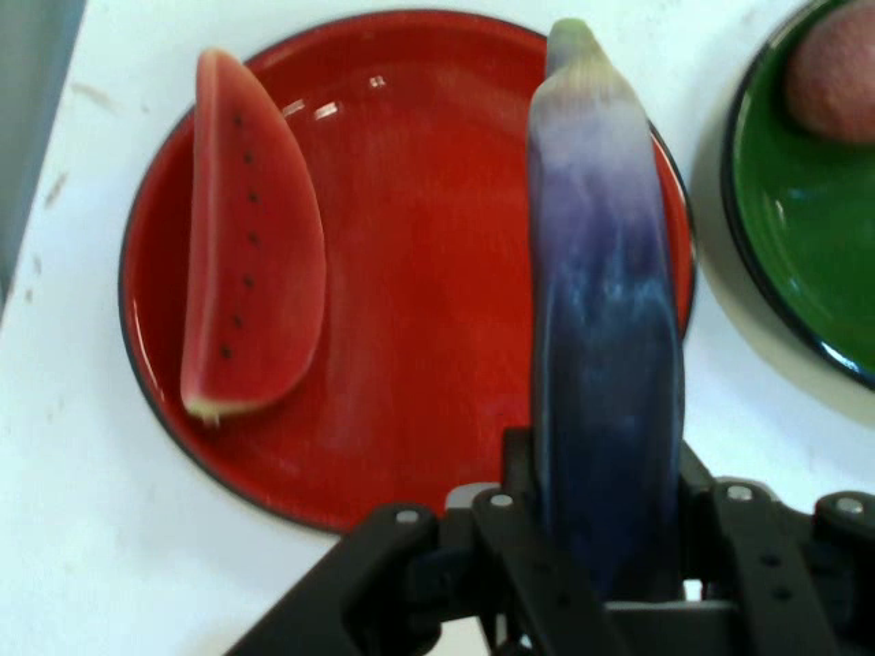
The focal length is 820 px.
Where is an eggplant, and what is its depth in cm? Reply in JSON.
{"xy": [602, 354], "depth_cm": 14.9}
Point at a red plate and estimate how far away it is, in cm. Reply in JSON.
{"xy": [410, 371], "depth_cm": 37.2}
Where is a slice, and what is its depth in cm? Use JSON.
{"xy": [253, 308], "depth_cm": 32.4}
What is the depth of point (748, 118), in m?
0.37
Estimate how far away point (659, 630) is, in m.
0.11
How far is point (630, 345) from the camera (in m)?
0.15
